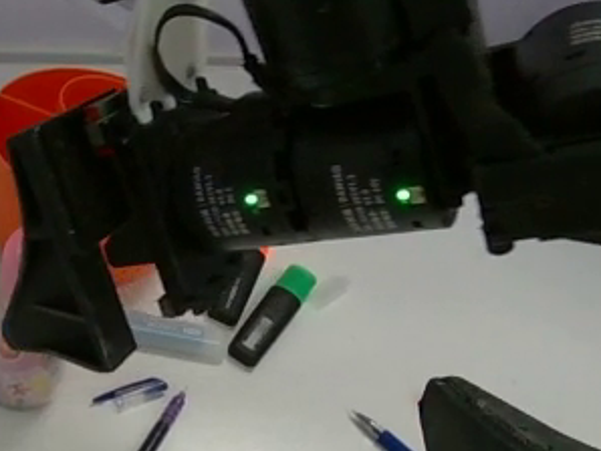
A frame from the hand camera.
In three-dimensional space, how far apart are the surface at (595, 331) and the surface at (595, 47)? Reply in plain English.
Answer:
I'd say 52.7 cm.
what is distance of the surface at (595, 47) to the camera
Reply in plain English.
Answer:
Roughly 26.1 cm from the viewpoint.
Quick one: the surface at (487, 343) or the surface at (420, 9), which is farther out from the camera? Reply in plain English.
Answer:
The surface at (487, 343), by depth.
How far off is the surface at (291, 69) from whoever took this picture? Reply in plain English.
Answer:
About 26.0 cm.
